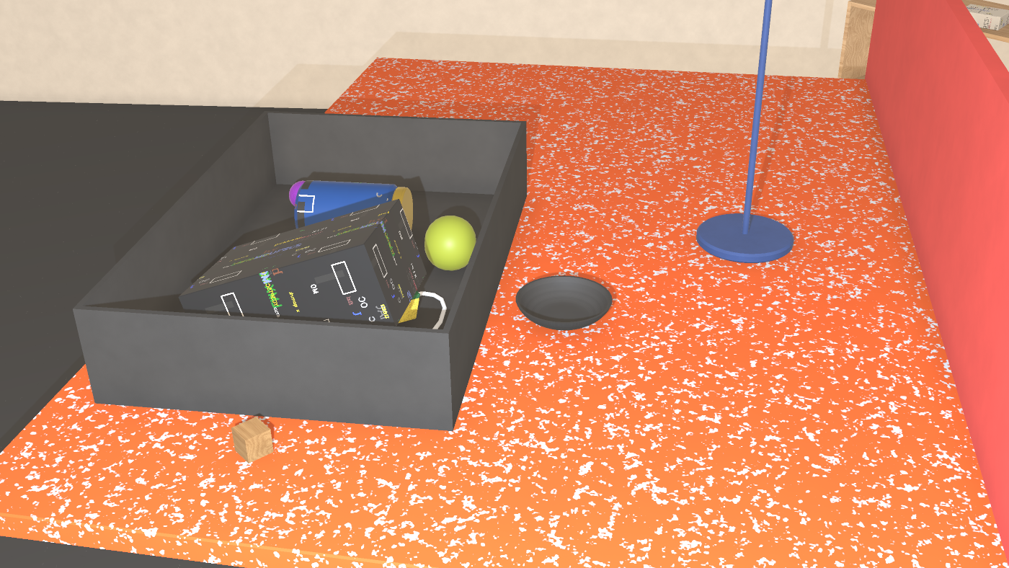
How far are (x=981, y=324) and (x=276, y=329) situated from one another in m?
0.721

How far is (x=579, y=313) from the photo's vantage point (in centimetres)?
135.9

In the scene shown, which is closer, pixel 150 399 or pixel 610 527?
pixel 610 527

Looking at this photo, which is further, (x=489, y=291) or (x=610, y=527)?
(x=489, y=291)

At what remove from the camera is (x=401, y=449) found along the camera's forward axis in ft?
3.711

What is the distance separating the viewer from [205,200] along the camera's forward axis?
4.774ft

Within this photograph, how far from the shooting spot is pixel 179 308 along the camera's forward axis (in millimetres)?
1384

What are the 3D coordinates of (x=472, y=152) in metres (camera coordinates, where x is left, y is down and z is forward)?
(0.048, -0.196, 1.647)

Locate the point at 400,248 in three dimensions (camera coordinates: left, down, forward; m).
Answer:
(0.117, -0.040, 1.240)

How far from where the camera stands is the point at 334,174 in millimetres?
1698

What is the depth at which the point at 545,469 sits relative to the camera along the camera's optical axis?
1099 millimetres

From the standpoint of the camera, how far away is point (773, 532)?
1014mm

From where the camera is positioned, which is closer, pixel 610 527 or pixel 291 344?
pixel 610 527

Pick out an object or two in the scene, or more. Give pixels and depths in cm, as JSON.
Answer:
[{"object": "block", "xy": [252, 440], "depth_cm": 110.6}]

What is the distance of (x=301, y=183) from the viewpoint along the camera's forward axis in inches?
63.66

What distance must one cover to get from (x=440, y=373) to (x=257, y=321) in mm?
194

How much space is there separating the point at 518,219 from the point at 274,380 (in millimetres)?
543

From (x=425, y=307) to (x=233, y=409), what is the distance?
292mm
